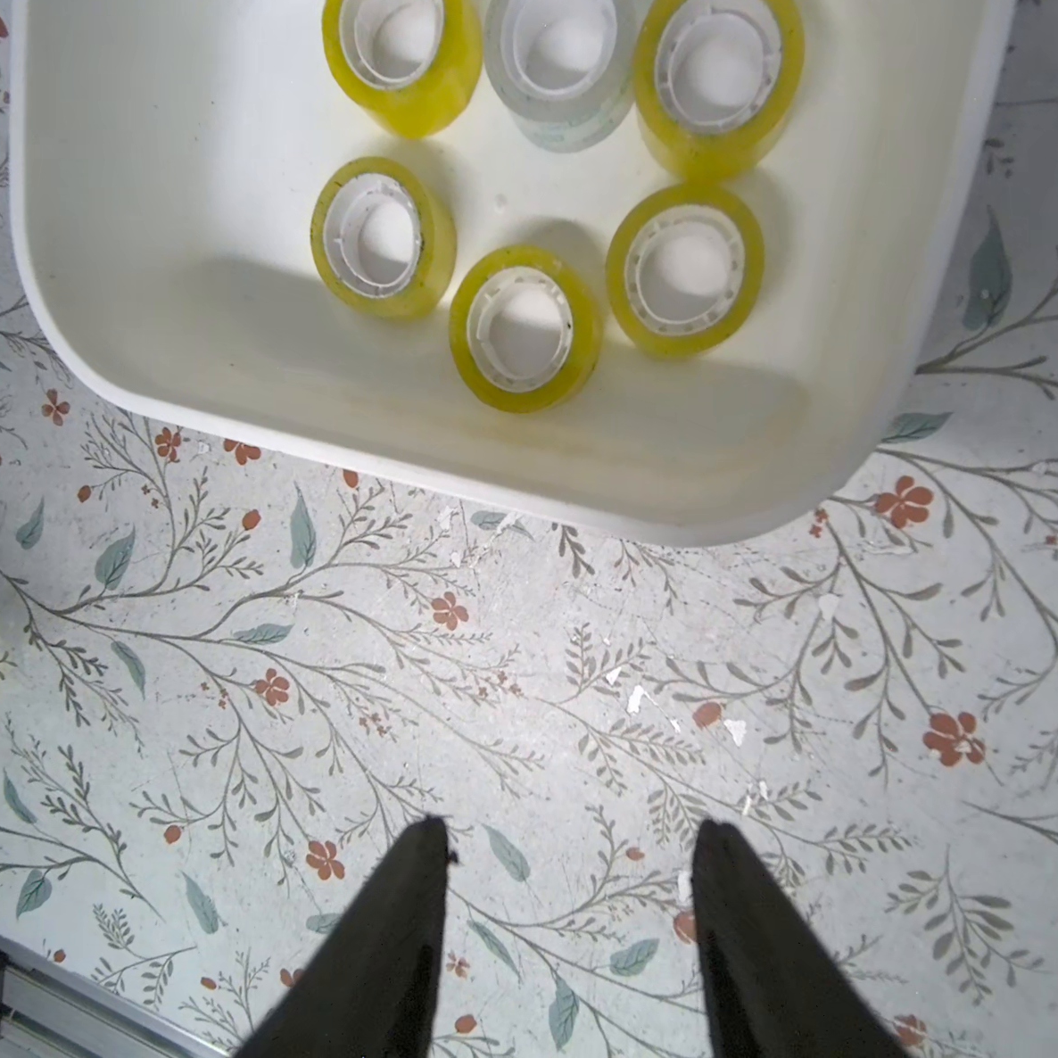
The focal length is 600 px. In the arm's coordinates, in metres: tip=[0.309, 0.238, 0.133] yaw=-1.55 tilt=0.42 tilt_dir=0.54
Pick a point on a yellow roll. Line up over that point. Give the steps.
Yellow roll: at (712, 127)
Going straight down, the gripper lands at: (657, 626)
Offset right in the picture ≈ 0.015 m
Offset up in the picture ≈ 0.147 m
Picture right, in the arm's axes = (cos(yaw), sin(yaw)) = (cos(-1.55), sin(-1.55)) = (0.021, -1.000)
Picture up, in the arm's axes = (-sin(yaw), cos(yaw)) = (1.000, 0.021)
Move = offset right · picture right + offset up · picture up = 0.015 · (0.021, -1.000) + 0.147 · (1.000, 0.021) = (0.147, -0.012) m
Target = tip + move = (0.309, 0.238) + (0.147, -0.012) = (0.456, 0.226) m
Distance to move = √(0.147² + (-0.012)²) = 0.147 m
Lined up already (within 0.02 m)? 0.147 ≥ 0.02, so no
